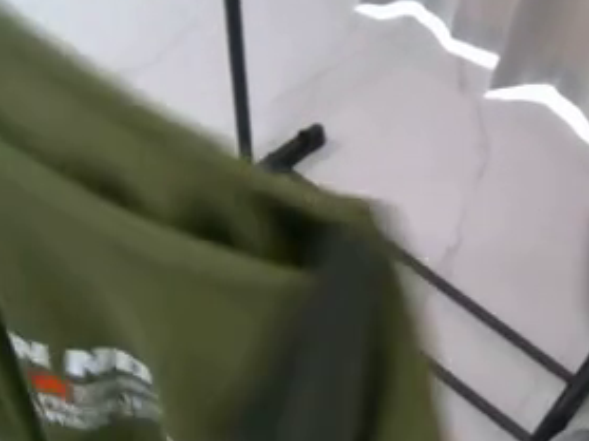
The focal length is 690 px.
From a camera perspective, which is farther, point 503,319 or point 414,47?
point 414,47

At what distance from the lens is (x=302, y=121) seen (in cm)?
148.3

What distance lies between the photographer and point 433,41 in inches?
63.87

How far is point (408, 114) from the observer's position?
1.492 m

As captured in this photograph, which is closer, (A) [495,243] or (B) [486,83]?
(A) [495,243]

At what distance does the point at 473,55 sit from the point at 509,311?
66.3 cm

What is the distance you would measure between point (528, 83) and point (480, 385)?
73.3 cm

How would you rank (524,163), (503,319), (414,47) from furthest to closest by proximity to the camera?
(414,47), (524,163), (503,319)

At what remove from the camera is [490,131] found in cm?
145.8

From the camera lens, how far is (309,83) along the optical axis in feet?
5.086

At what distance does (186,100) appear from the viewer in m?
1.519

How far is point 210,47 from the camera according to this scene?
5.288ft

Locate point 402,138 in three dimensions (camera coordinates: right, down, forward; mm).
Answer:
(230, -176, 1453)

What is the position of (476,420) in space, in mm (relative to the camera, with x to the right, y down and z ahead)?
(296, 331, 1079)

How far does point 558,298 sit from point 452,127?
45.5 cm

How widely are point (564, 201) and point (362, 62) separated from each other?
1.857ft

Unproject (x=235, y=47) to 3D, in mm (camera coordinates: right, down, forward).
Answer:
(-84, -260, 1076)

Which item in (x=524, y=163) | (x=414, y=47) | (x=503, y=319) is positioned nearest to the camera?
(x=503, y=319)

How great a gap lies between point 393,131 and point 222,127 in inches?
13.94

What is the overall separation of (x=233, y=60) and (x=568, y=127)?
2.582 ft

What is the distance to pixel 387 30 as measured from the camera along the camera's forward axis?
1.643 meters

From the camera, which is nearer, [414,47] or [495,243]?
[495,243]

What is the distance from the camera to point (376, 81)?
1.548 meters
